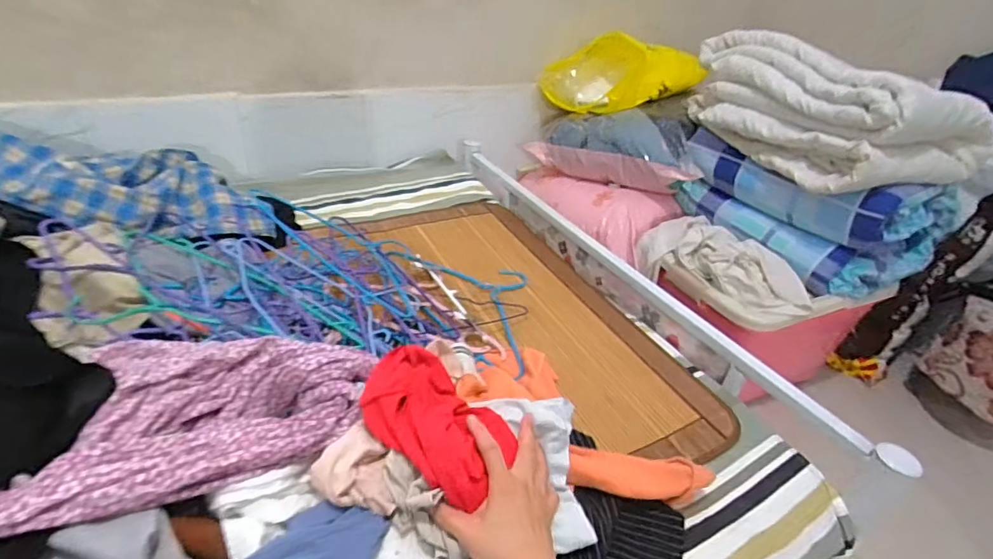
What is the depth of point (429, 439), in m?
0.49
